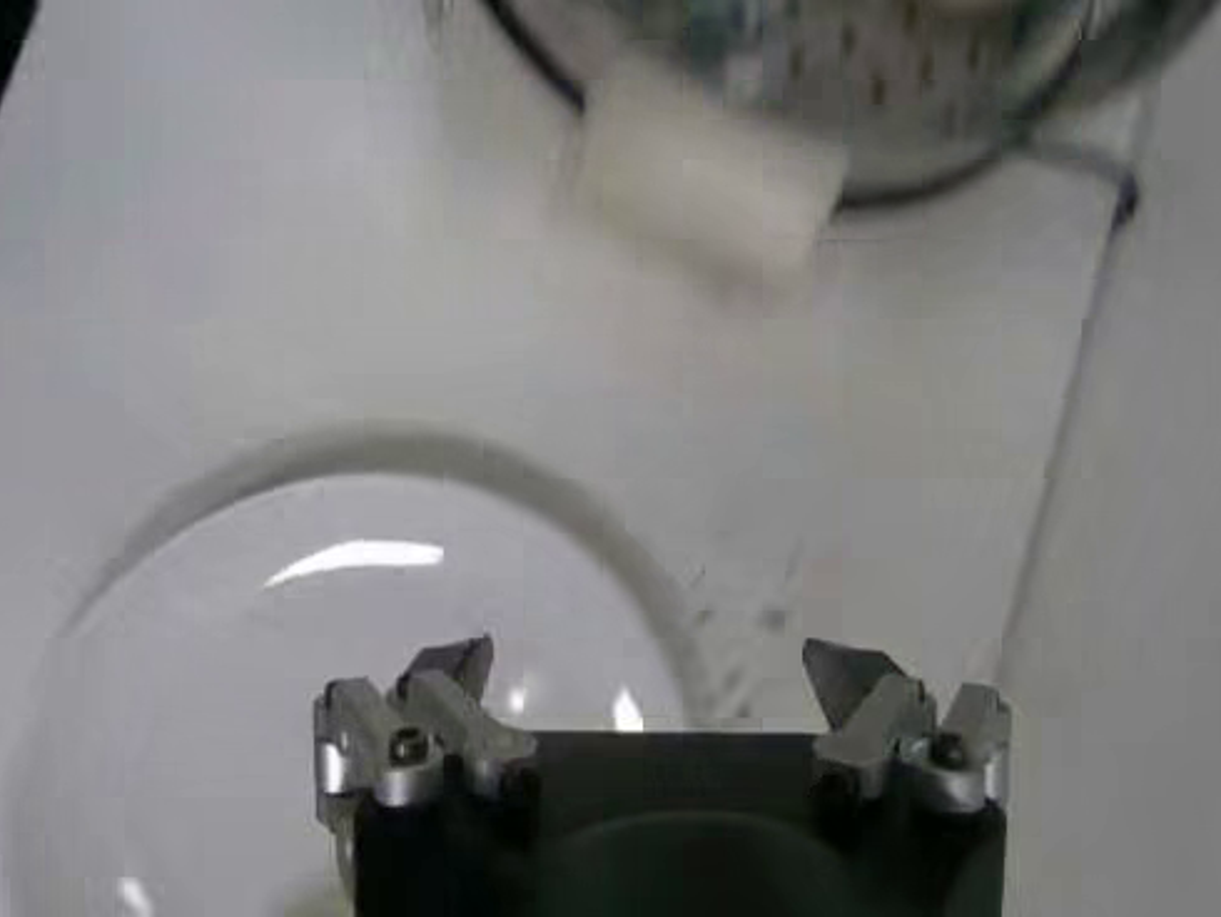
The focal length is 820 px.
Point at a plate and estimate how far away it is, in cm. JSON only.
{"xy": [350, 569], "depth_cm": 40.5}
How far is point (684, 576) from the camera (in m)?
0.45
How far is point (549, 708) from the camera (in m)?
0.43
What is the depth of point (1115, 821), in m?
0.51
